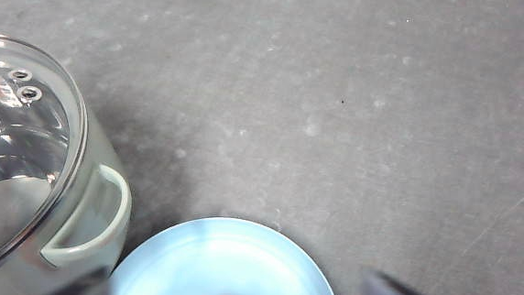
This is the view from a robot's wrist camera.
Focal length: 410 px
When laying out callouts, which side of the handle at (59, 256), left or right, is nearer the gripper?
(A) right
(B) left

(A)

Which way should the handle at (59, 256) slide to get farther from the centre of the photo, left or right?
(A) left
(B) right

(A)

